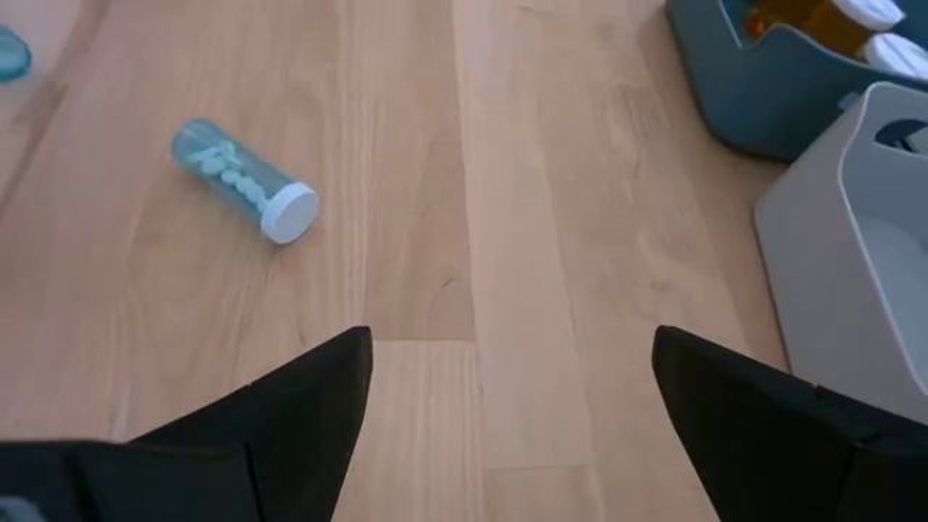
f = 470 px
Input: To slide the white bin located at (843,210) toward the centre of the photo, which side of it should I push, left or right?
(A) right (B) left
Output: (A)
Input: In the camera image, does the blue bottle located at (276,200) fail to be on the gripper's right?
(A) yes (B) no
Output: (A)
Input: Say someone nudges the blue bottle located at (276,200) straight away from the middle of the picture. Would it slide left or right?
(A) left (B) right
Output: (A)
